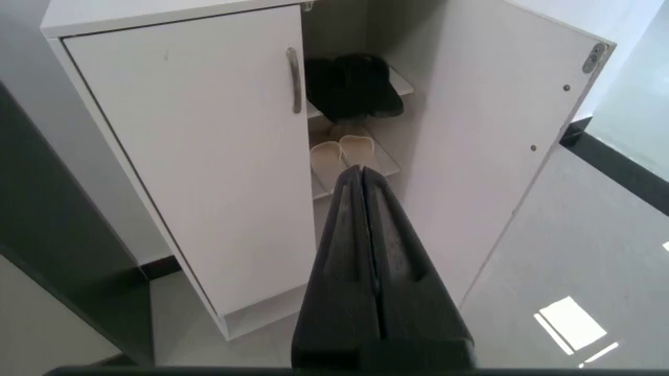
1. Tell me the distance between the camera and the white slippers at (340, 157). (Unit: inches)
31.3 inches
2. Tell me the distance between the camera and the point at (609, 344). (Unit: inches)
35.6 inches
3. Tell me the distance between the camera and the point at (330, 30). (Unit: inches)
29.0 inches
